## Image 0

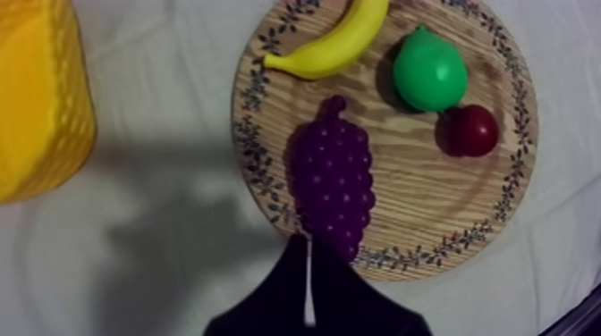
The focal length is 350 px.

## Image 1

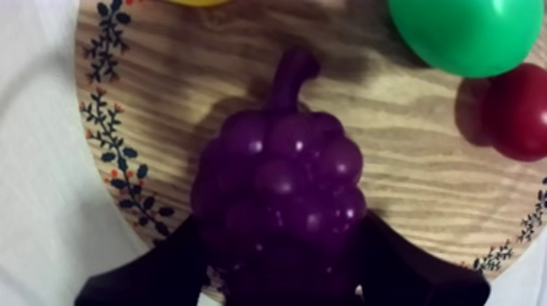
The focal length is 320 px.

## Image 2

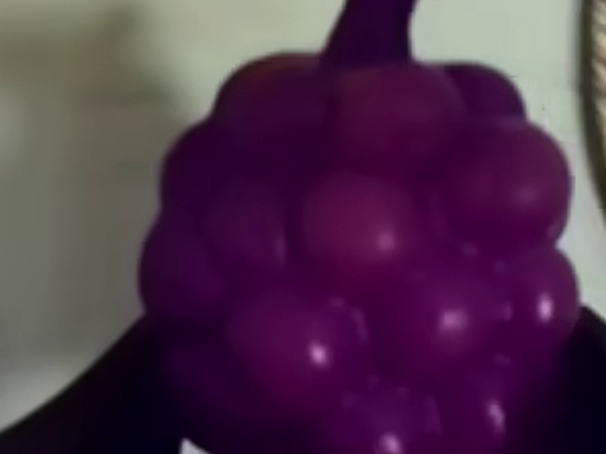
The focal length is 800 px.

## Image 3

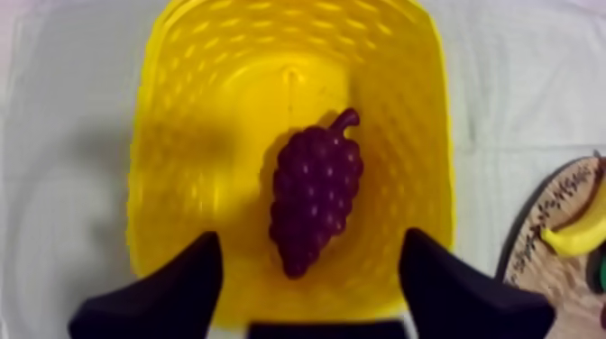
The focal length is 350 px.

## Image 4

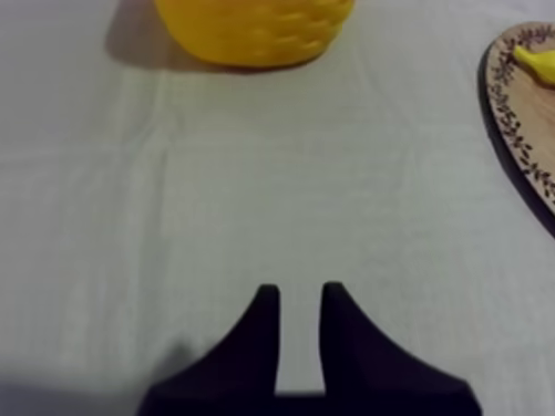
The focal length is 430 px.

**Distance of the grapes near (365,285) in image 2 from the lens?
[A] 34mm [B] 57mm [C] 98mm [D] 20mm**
[C]

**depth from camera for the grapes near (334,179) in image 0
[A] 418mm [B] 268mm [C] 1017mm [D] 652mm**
[B]

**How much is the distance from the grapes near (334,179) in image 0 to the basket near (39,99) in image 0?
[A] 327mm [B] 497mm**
[A]

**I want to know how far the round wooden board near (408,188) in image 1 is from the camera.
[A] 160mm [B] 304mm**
[A]

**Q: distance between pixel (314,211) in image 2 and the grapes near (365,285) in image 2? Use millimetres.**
11mm.

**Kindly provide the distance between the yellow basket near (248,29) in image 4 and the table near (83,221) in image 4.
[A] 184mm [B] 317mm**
[A]

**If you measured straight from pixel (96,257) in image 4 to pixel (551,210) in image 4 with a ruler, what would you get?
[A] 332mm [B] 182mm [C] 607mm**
[A]

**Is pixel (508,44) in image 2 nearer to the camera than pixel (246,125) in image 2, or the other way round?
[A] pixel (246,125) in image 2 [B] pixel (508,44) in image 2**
[A]

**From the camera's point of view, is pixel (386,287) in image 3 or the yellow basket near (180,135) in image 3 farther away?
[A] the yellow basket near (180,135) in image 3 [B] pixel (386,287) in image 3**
[A]

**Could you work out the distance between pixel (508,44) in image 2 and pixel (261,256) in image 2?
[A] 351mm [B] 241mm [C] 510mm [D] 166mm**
[B]

